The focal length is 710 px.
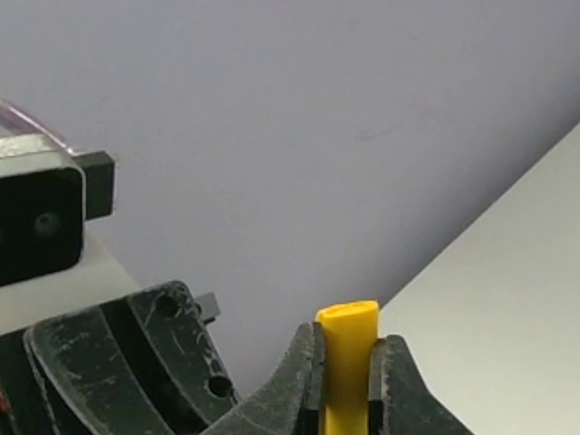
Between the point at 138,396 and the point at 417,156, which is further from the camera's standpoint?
the point at 417,156

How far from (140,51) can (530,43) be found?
1.424ft

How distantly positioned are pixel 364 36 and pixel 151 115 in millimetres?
237

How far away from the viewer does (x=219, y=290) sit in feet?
2.585

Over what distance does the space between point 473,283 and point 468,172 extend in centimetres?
18.1

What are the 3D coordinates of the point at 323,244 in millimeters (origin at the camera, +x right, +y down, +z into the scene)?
(39, 31, 802)

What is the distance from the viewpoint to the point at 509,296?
0.634 metres

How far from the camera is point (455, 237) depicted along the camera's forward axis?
2.732ft

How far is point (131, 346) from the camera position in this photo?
0.734 ft

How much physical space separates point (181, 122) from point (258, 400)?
0.656 m

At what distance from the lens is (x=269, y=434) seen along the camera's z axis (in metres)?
0.089

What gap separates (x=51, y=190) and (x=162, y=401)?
74 mm

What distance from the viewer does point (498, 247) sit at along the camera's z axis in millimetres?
707

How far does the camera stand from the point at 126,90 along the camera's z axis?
2.369 feet

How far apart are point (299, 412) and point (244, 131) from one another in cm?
67.1

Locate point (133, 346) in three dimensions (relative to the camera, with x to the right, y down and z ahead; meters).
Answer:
(-0.048, 0.040, 0.224)

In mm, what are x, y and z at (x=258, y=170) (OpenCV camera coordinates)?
(-31, -49, 769)

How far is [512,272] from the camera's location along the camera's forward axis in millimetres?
657

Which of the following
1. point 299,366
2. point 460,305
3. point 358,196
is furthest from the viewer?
point 358,196

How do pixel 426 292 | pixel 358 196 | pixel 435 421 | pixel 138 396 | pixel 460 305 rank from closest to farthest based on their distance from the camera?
pixel 435 421, pixel 138 396, pixel 460 305, pixel 426 292, pixel 358 196

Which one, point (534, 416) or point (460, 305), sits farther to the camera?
point (460, 305)

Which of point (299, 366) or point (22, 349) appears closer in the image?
point (299, 366)

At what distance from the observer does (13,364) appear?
0.704ft
